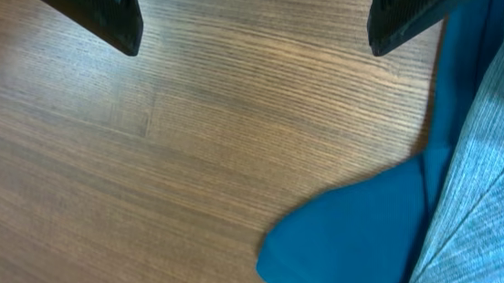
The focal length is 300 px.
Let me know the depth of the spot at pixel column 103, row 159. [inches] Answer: 10.1
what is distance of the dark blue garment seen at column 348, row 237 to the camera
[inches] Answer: 7.4
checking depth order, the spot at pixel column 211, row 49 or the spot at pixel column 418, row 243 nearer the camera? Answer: spot at pixel column 418, row 243
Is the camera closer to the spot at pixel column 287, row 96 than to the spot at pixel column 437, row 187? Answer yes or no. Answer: no
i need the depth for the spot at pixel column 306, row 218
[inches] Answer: 7.8
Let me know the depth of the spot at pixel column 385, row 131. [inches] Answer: 7.3
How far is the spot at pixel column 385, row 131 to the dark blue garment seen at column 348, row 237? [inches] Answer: 2.8
